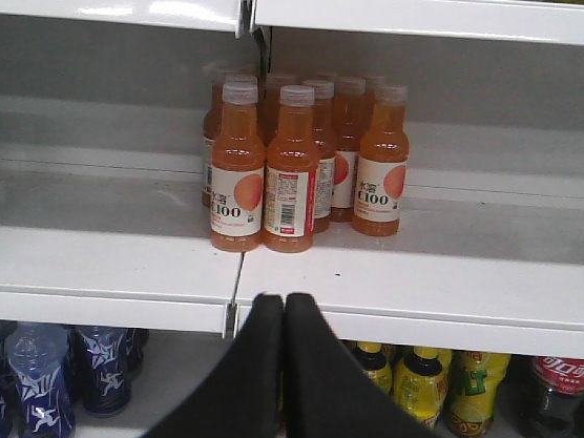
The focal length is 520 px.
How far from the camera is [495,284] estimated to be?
1.992 feet

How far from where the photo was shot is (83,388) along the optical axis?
747mm

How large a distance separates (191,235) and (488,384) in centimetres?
45.6

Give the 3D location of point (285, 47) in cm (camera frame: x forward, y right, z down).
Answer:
(77.1, -1.0, -25.6)

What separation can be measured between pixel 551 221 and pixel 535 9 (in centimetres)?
47.1

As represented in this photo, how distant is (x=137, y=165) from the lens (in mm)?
831

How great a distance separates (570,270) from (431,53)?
1.168ft

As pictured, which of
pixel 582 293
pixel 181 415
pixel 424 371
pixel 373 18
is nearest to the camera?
pixel 181 415

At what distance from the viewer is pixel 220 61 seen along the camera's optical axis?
775 millimetres

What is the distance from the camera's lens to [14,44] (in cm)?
76.5

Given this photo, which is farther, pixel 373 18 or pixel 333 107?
pixel 333 107

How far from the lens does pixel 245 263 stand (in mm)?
608

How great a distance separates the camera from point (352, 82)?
0.681m

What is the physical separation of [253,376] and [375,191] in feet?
1.992

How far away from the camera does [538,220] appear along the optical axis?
793mm

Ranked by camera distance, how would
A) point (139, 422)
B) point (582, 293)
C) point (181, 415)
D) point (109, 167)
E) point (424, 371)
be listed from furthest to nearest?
1. point (109, 167)
2. point (139, 422)
3. point (424, 371)
4. point (582, 293)
5. point (181, 415)

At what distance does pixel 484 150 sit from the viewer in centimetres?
82.1

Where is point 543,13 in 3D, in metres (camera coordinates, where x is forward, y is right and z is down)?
(0.406, 0.195, -0.160)

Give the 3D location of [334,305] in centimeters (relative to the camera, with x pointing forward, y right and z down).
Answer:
(54.1, 4.4, 8.9)

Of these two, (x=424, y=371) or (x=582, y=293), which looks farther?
(x=424, y=371)

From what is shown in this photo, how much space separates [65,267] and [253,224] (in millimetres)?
214

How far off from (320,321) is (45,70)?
2.671ft

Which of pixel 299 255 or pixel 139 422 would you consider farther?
pixel 139 422
